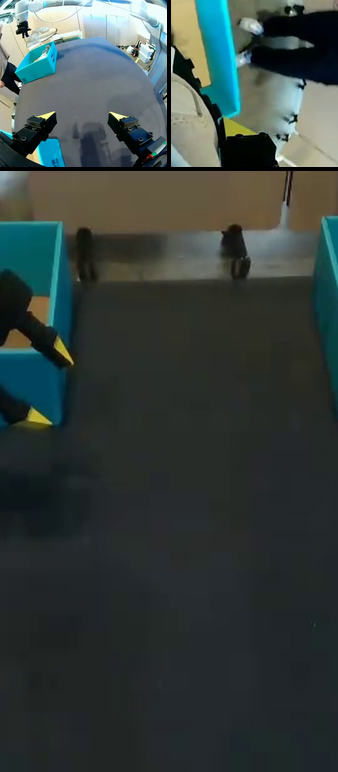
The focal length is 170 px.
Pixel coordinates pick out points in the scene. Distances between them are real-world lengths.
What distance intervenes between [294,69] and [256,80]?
708 mm

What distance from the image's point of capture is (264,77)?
5.304 ft

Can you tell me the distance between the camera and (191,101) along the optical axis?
0.087 meters

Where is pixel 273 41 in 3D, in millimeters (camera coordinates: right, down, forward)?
(183, -370, 1507)

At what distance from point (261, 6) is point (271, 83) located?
755 mm

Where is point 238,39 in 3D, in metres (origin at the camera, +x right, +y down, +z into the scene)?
(-0.121, -0.336, 1.285)

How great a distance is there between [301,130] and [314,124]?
26.1 cm

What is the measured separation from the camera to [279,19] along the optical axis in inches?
43.32

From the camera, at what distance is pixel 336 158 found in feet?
5.294

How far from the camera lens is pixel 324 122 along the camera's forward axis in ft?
5.615

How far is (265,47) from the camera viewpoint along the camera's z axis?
120.0cm

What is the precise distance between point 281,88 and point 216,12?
1.621 m

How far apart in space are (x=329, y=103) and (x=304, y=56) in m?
1.000

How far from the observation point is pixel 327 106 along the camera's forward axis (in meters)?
1.633

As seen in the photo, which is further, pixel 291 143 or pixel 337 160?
pixel 291 143

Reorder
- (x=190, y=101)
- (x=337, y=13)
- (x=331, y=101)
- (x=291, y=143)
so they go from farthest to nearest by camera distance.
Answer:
(x=291, y=143)
(x=331, y=101)
(x=337, y=13)
(x=190, y=101)

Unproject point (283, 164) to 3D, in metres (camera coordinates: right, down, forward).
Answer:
(0.423, 1.032, 2.003)

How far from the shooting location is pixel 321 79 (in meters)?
0.775

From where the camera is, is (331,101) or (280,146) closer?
(331,101)

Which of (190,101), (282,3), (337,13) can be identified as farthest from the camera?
(282,3)

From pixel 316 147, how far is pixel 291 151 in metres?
0.341

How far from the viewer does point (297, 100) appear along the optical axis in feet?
6.917

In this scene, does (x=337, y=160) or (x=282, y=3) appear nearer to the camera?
(x=282, y=3)
